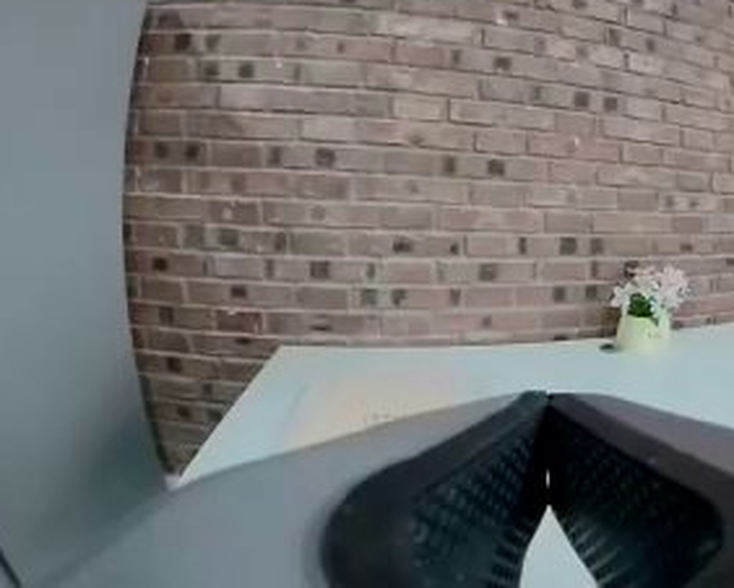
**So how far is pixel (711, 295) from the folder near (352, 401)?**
About 94.7 centimeters.

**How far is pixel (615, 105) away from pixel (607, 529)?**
About 93.2 centimeters.

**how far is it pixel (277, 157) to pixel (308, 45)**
About 24.0 centimeters.

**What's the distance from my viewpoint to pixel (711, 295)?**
About 79.3 centimeters.

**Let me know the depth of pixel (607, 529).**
About 7.8 centimeters.

